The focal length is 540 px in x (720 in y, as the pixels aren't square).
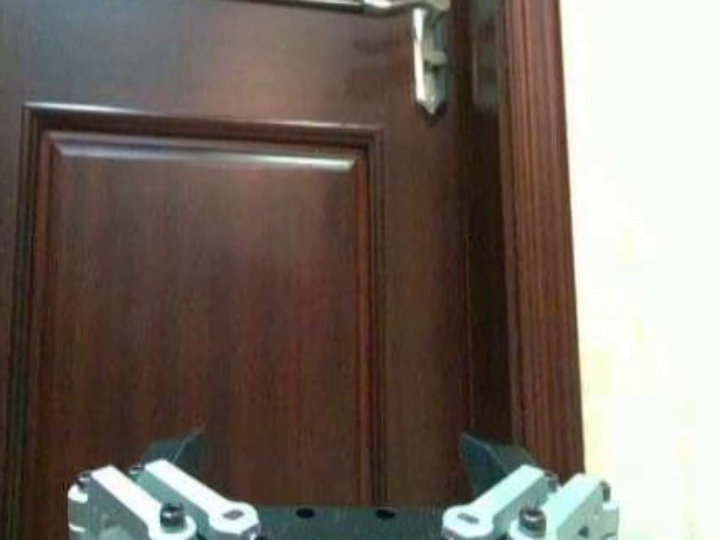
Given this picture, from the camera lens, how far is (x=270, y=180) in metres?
0.670

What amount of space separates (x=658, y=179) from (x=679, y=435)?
0.235m

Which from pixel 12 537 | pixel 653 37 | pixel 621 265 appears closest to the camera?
pixel 12 537

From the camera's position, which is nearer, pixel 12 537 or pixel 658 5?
pixel 12 537

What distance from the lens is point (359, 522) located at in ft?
0.428

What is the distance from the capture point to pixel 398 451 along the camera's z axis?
2.227ft

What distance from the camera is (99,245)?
60.5 centimetres

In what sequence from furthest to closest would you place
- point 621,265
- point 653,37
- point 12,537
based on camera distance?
point 653,37 → point 621,265 → point 12,537

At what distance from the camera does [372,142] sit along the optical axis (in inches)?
28.01

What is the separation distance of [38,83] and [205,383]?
0.337m

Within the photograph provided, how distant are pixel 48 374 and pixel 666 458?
721 millimetres

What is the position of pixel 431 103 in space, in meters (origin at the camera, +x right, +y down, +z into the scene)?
(0.095, -0.168, 0.729)

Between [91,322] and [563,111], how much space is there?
1.910 feet

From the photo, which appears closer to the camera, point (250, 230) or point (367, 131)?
point (250, 230)

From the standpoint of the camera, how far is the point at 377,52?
0.728m

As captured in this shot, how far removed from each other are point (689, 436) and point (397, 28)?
1.728 feet

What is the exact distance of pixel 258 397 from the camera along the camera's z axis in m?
0.639

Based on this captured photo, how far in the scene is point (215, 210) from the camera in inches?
25.48

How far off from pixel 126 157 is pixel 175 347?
0.184 m

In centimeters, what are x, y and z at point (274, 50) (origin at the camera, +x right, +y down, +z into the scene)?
(-11.1, -21.5, 68.9)

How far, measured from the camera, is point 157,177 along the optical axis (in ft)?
2.072

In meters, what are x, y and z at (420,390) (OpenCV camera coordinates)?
(0.075, 0.115, 0.693)
